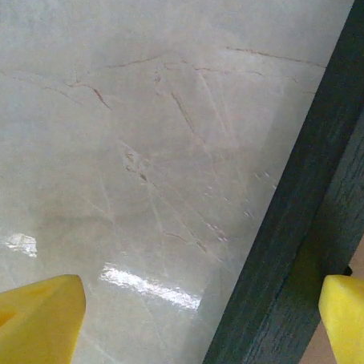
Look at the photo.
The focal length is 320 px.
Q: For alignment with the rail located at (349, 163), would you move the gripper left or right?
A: right
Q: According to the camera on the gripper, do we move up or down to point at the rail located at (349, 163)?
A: up
